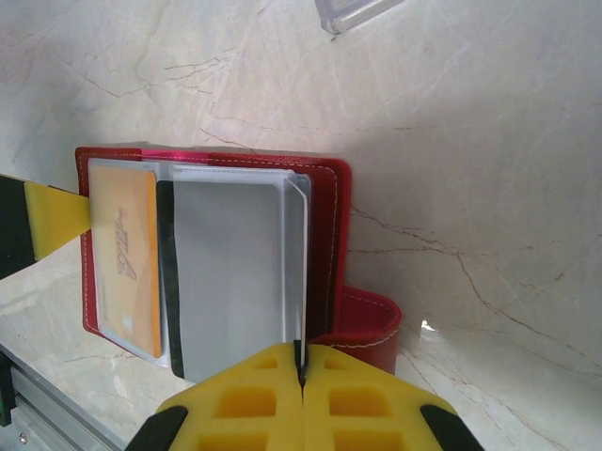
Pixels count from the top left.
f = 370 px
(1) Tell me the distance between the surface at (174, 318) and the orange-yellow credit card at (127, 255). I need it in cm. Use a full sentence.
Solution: The distance separating the surface at (174, 318) and the orange-yellow credit card at (127, 255) is roughly 4.1 cm.
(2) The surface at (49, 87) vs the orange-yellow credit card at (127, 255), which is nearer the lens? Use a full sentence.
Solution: Between the orange-yellow credit card at (127, 255) and the surface at (49, 87), the nearer to the camera turns out to be the orange-yellow credit card at (127, 255).
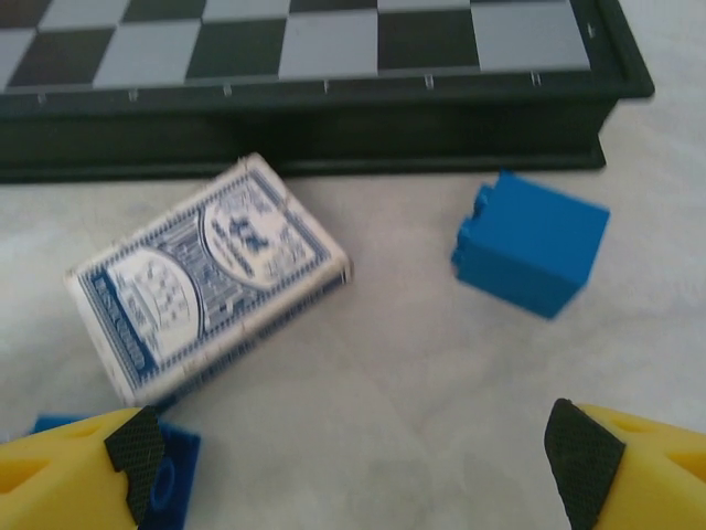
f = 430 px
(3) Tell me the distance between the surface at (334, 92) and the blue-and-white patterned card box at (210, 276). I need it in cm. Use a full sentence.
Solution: The distance separating the surface at (334, 92) and the blue-and-white patterned card box at (210, 276) is roughly 8.4 cm.
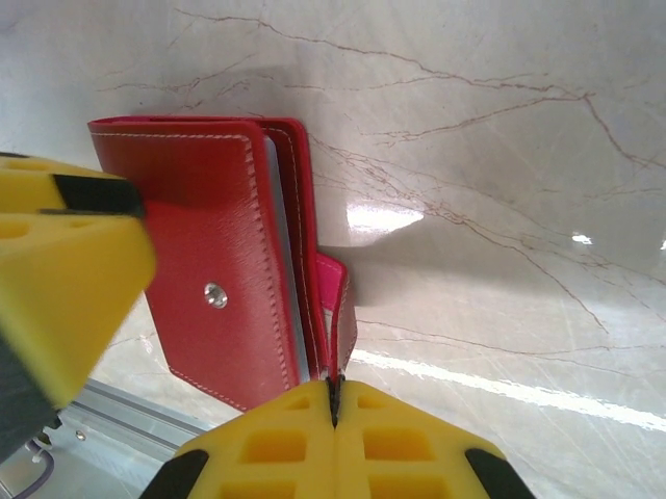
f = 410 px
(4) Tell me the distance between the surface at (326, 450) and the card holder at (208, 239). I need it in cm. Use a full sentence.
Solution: The distance separating the surface at (326, 450) and the card holder at (208, 239) is roughly 7.5 cm.
